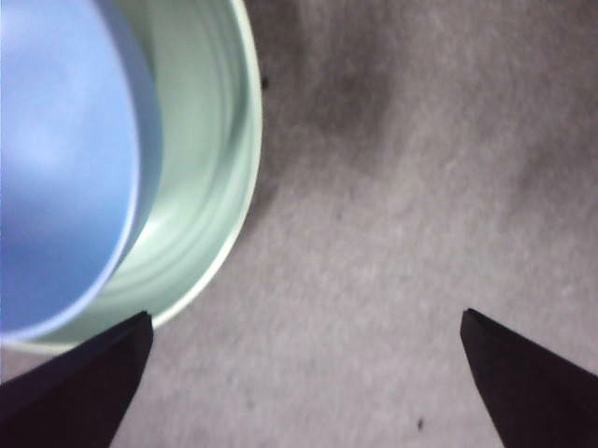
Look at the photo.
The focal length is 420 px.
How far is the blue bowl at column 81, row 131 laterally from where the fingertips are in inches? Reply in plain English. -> I need to move sideways to line up with the blue bowl at column 81, row 131, and the move is 3.7 inches left.
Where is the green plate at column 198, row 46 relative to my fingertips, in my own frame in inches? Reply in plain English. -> To touch the green plate at column 198, row 46, the robot must shift its gripper 1.7 inches left, 3.0 inches up and 2.9 inches forward.
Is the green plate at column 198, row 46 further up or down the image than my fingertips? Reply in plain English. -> The green plate at column 198, row 46 is further up in the image.
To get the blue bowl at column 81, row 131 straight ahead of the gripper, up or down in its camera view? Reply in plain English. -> Per the wrist feed, pointing the jaws at the blue bowl at column 81, row 131 needs a move up.
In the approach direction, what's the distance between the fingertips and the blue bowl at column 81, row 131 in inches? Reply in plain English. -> Only counting the approach direction, the blue bowl at column 81, row 131 is forward of the fingertip plane by 2.9 inches.
